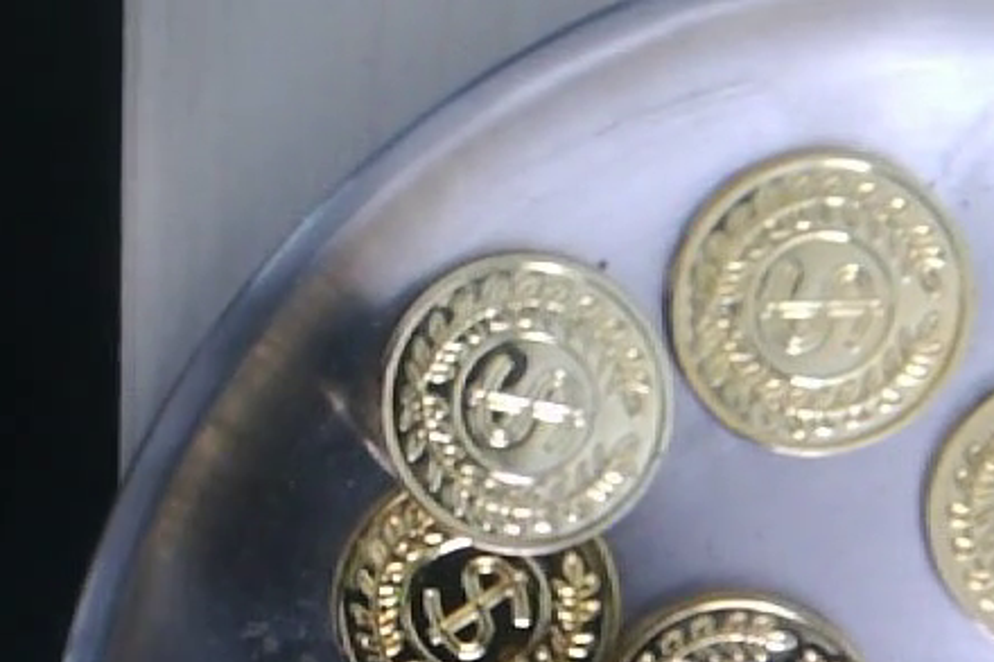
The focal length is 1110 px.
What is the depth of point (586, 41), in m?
0.119
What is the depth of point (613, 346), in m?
0.129
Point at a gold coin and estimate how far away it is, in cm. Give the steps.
Location: (821, 272)
Edges: (821, 152), (821, 453)
Size in pixels = 453 − 152 = 301 px
Actual size ≈ 3.4 cm
Depth = focal length × actual size ÷ size in pixels = 1110 × 3.4 ÷ 301 = 12.5 cm
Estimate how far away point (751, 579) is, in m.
0.134
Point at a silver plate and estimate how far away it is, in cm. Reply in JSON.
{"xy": [583, 152], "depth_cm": 12.5}
